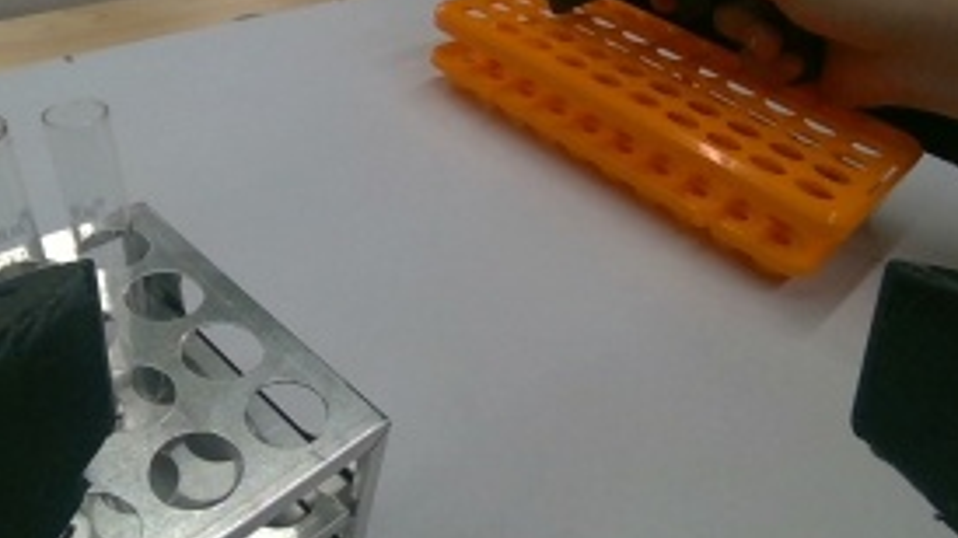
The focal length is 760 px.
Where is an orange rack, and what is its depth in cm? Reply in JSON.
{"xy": [770, 165], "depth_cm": 34.8}
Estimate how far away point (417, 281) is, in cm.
31.9
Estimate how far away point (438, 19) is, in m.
0.428
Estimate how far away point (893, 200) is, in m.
0.438
